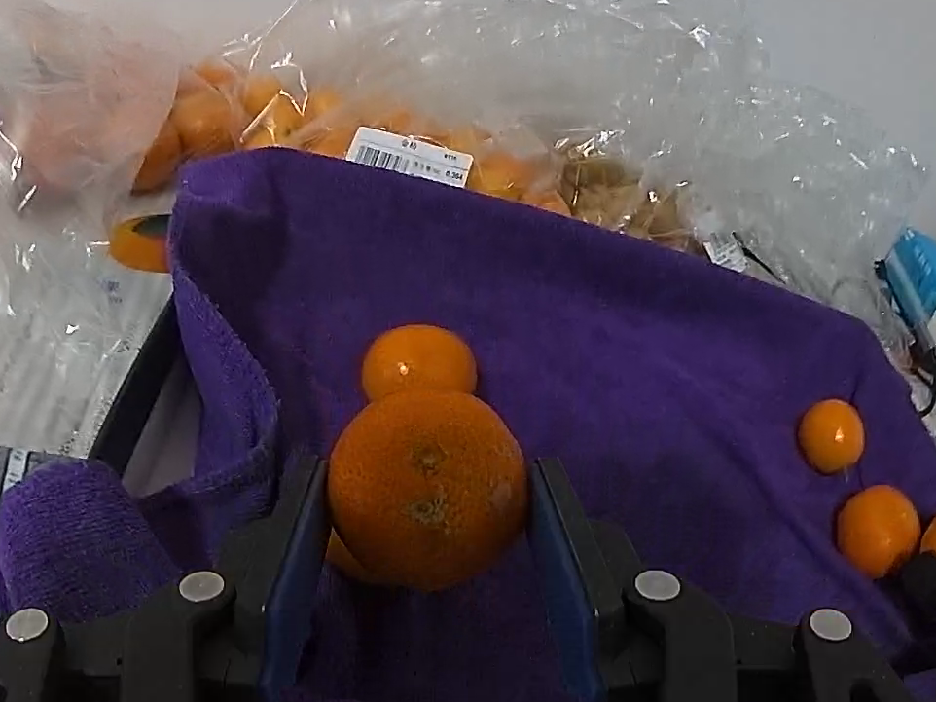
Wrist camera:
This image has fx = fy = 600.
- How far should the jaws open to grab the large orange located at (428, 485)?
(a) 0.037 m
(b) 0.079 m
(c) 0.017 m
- a
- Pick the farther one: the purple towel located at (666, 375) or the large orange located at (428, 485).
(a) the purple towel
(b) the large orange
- a
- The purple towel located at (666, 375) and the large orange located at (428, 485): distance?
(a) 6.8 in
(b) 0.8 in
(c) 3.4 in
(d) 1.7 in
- a
